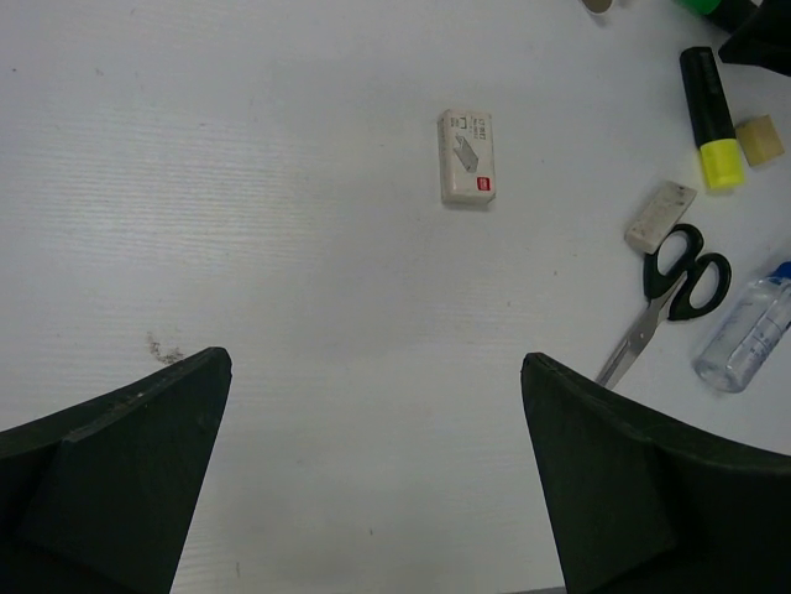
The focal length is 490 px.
Prompt: Which direction, left or right, do you sweep the beige eraser seen at (759, 139) to get it farther from the gripper, as the camera sees it?
Response: Right.

Prompt: In the camera's view, which way, right or left, should the yellow highlighter seen at (712, 124) be pushed to move it away from the gripper?
Response: Right.

